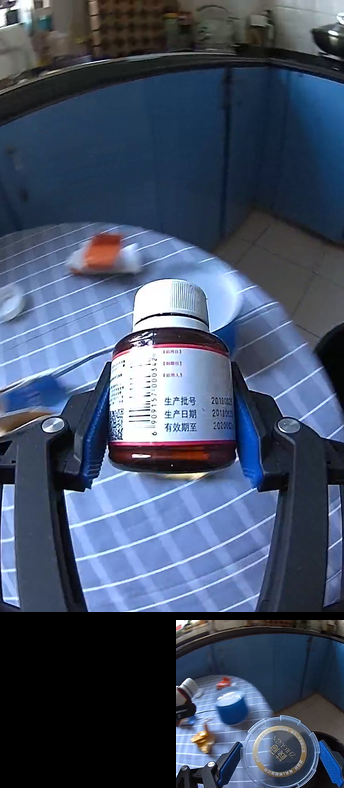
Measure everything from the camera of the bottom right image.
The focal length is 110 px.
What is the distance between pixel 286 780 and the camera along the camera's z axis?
81mm

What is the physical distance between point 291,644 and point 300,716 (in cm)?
66.8

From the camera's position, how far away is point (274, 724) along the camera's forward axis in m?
0.115

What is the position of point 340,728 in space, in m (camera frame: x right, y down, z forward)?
(0.781, 0.236, 0.806)

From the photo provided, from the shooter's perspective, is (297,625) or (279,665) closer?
(279,665)

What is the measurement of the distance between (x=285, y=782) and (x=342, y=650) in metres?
1.151

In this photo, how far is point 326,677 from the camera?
3.348 feet

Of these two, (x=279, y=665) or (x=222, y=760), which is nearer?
(x=222, y=760)

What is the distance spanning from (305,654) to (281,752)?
87.7 cm

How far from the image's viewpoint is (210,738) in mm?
192

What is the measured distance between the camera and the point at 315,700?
3.753 feet

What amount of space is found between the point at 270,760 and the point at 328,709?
1.190 meters

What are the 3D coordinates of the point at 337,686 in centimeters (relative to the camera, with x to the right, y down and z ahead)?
(82.2, -20.7, 93.3)

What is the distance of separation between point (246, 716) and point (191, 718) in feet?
0.524

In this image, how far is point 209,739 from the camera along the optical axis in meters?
0.191

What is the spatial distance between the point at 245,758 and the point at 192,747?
16.7 centimetres

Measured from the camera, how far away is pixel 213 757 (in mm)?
170

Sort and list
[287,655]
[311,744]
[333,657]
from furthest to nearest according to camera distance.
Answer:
1. [333,657]
2. [287,655]
3. [311,744]

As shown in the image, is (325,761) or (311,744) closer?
(325,761)

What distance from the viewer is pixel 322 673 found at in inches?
41.07

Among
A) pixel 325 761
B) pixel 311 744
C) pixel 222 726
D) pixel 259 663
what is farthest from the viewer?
pixel 259 663

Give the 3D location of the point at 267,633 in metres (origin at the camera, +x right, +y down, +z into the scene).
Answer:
(0.023, -0.412, 0.526)

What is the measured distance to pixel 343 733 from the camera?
760mm
